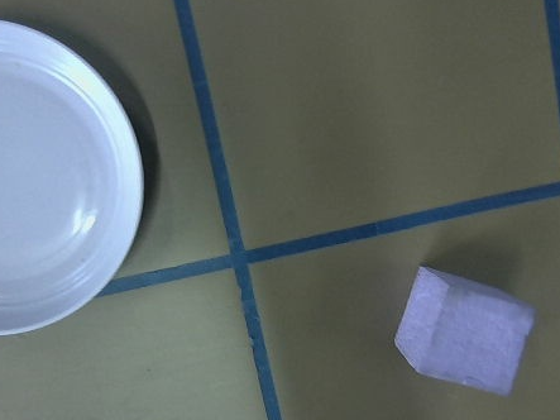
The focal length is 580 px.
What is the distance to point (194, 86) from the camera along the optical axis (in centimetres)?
38.8

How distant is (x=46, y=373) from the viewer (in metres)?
0.407

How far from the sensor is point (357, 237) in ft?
1.318

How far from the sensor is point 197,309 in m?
0.405

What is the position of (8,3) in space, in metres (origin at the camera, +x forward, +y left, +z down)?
(0.380, 0.174, -0.132)

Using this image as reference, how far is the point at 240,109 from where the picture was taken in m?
0.391

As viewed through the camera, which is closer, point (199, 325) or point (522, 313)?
point (522, 313)

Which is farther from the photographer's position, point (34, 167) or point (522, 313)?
point (34, 167)

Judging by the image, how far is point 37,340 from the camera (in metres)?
0.404

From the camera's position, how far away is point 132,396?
0.410 metres

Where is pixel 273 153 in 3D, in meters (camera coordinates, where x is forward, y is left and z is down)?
(0.394, 0.004, -0.038)

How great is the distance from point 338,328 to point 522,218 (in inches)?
5.89

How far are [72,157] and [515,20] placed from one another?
307 millimetres

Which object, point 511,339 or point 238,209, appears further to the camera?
point 238,209

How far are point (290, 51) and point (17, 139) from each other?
0.188m

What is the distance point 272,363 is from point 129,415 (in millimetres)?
107

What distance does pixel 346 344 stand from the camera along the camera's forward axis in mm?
410

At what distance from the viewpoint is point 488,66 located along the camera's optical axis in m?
0.391

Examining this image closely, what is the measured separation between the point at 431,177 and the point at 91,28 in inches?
9.65

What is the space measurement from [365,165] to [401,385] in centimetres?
16.0

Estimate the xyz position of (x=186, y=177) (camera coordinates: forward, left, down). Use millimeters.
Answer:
(394, 63, -22)
